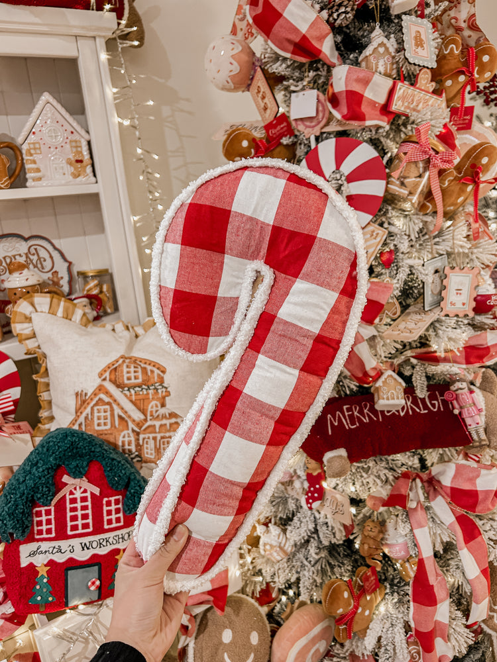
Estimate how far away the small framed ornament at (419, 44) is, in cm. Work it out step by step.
Edges: (417, 17), (422, 65)
Real size ≈ 9.3 cm
Apparent size = √((422 - 417)² + (65 - 17)²) = 48 px
Focal length ≈ 420 px
Distance = focal length × real size / apparent size = 420 × 9.3 / 48 = 81.4 cm
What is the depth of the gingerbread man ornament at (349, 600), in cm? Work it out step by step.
Edges: (324, 610), (384, 586)
Real size ≈ 15.8 cm
Apparent size = √((384 - 324)² + (610 - 586)²) = 65 px
Distance = focal length × real size / apparent size = 420 × 15.8 / 65 = 102.1 cm
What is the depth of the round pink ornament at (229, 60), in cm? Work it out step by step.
Edges: (229, 34), (230, 92)
Real size ≈ 12.5 cm
Apparent size = √((230 - 229)² + (92 - 34)²) = 58 px
Distance = focal length × real size / apparent size = 420 × 12.5 / 58 = 90.5 cm
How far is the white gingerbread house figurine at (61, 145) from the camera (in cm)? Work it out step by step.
Edges: (46, 92), (46, 186)
Real size ≈ 24.3 cm
Apparent size = 186 - 92 = 94 px
Distance = focal length × real size / apparent size = 420 × 24.3 / 94 = 108.6 cm
